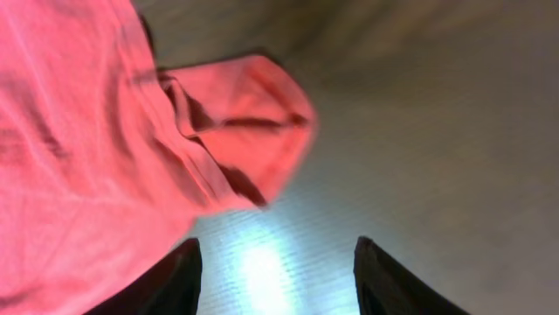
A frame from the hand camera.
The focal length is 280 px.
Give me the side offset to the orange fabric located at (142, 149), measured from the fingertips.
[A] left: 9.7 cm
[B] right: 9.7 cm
[A]
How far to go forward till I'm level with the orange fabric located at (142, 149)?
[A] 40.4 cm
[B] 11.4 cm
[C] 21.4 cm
[B]
